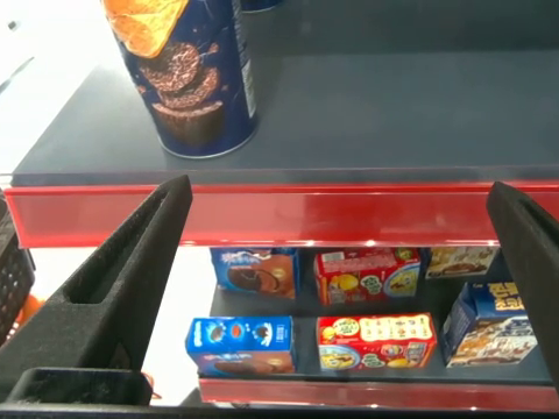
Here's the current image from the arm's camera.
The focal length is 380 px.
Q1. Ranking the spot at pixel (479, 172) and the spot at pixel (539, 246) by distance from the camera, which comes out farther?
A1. spot at pixel (479, 172)

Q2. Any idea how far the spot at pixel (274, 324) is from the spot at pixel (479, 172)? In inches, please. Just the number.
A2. 13.9

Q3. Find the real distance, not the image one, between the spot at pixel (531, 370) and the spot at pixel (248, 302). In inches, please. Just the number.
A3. 16.2

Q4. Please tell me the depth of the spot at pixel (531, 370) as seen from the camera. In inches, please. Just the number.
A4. 18.8

